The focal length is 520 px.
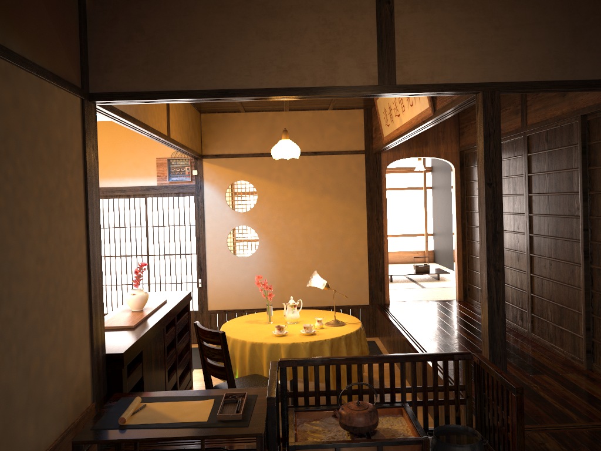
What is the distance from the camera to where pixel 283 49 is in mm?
2980

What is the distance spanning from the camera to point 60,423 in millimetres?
2490

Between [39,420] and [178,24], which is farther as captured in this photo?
[178,24]

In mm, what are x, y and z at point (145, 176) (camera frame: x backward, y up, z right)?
(-6830, 446, -2038)

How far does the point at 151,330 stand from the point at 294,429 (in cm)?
159

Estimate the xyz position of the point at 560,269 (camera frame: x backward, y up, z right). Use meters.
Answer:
(-4.49, -0.51, 2.24)

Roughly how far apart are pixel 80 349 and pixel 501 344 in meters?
2.35

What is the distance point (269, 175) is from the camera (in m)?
6.87

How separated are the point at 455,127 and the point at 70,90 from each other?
536 centimetres

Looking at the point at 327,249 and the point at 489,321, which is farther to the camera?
the point at 327,249

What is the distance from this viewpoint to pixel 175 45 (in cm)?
297

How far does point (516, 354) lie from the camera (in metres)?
4.56

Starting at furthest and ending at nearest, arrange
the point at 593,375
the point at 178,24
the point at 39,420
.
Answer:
the point at 593,375, the point at 178,24, the point at 39,420

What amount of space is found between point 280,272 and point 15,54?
504 centimetres

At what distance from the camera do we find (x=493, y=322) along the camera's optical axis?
3026 millimetres

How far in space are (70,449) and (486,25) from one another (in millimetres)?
3181

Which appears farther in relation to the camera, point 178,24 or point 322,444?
point 178,24

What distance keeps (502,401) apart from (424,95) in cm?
173

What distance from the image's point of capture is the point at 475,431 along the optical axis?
2.69m

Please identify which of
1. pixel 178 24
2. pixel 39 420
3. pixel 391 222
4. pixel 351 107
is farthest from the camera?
pixel 391 222

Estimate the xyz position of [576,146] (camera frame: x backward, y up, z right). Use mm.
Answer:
(-4164, 511, 2210)

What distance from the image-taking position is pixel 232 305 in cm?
688

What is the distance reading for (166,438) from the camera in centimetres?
238
